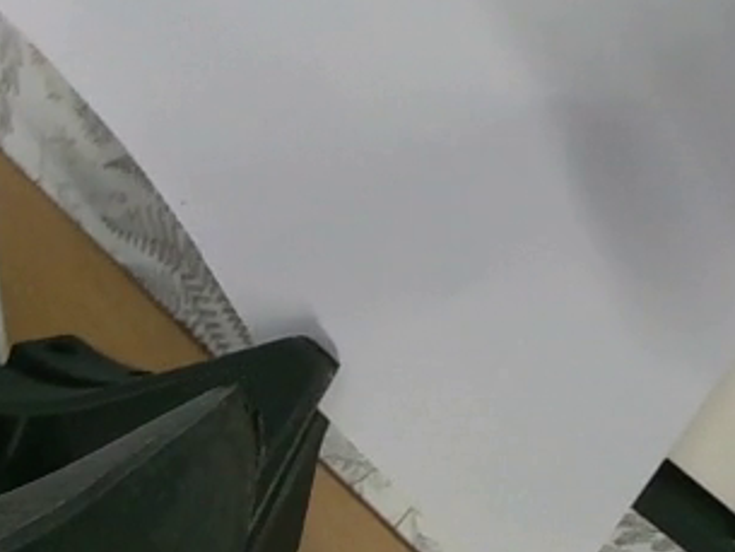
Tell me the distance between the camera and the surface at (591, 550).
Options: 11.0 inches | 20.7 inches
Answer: 11.0 inches
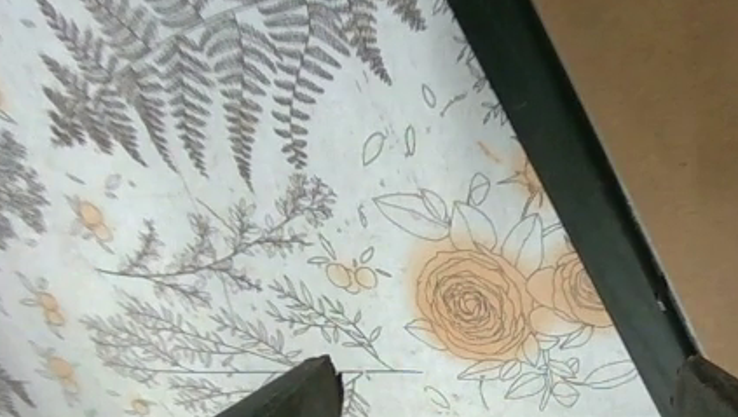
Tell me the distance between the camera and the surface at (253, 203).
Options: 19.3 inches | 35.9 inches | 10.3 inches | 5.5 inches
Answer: 10.3 inches
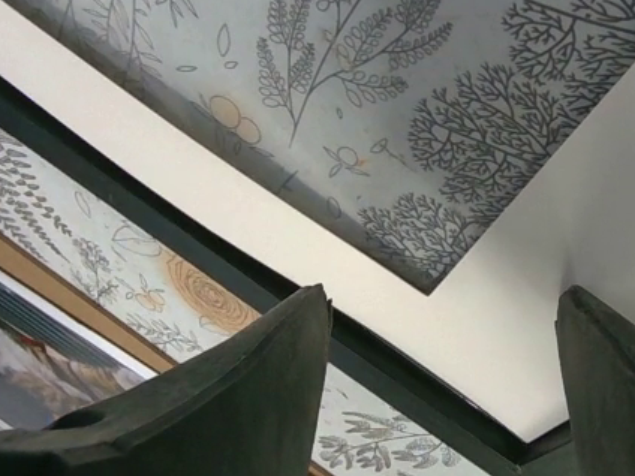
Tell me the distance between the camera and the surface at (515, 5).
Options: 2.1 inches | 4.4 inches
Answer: 4.4 inches
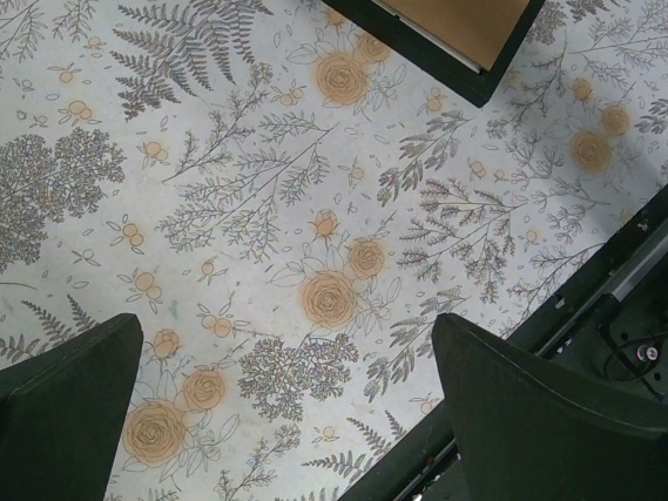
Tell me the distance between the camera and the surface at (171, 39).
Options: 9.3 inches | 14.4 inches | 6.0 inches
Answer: 14.4 inches
